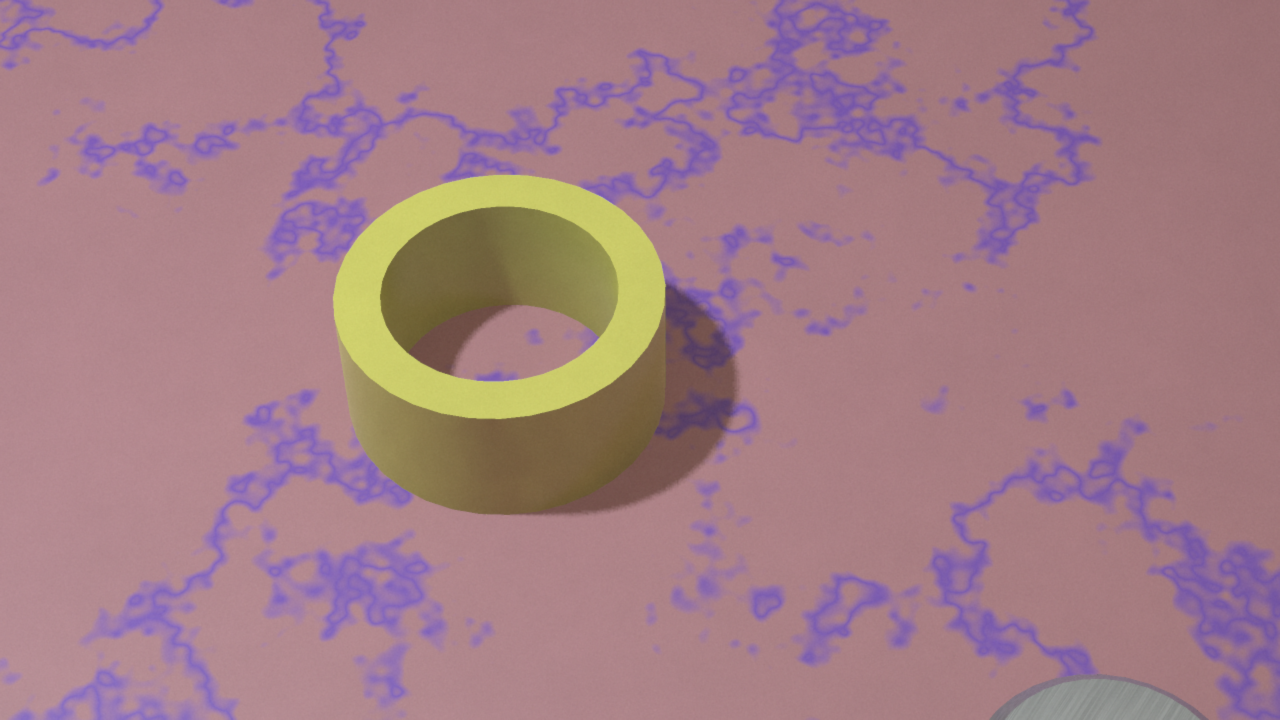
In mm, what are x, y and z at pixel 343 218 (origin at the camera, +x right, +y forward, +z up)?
(-106, 826, 51)

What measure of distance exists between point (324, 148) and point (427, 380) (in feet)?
0.554

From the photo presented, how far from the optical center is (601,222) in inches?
29.78

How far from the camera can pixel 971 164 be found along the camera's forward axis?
841 mm

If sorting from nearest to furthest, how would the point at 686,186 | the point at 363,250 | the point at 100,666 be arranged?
the point at 100,666, the point at 363,250, the point at 686,186

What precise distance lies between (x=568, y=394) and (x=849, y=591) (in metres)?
0.107

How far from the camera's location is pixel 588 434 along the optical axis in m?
0.721

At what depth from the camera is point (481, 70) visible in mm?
877

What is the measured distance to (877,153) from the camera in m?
0.845

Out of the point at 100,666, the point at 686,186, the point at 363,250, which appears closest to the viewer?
the point at 100,666

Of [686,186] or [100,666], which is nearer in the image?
[100,666]

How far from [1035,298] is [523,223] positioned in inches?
7.05

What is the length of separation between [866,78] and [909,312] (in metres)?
0.119

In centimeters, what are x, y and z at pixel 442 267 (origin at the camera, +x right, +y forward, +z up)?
(-6.6, 77.4, 3.1)

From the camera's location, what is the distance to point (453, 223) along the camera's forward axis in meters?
0.762

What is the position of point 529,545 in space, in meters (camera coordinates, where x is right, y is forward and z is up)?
(-0.035, 0.730, -0.059)

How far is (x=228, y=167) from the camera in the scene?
2.768 ft

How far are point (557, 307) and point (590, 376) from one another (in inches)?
3.34

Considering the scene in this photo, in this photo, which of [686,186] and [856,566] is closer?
[856,566]

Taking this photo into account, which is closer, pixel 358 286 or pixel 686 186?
pixel 358 286

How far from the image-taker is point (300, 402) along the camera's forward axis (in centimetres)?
77.0

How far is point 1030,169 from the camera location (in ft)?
2.754

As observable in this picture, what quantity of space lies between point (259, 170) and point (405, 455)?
0.536ft
